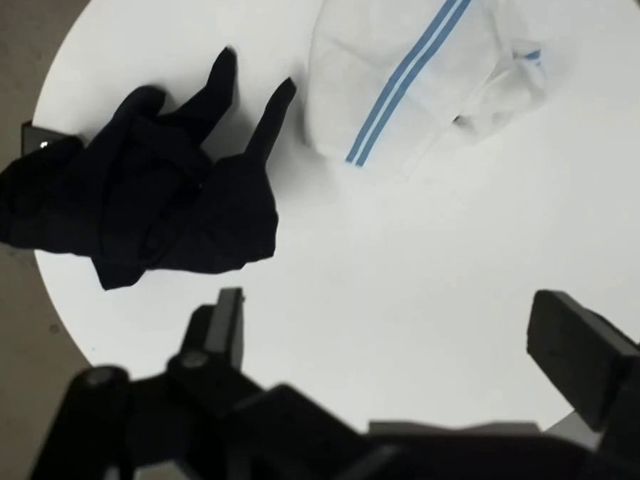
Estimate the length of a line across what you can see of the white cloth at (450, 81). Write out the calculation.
True size ≈ 27.0 cm
Edge pixels: (308, 81), (544, 81)
Apparent size = 544 - 308 = 236 px
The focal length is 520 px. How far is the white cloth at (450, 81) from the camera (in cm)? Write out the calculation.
Distance = focal length * true size / apparent size = 520 * 27.0 / 236 = 59.5 cm
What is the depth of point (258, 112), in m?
0.692
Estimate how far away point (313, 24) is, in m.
0.642
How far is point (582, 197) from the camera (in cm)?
68.1
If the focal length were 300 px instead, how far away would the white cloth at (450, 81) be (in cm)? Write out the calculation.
Distance = focal length * true size / apparent size = 300 * 27.0 / 236 = 34.3 cm
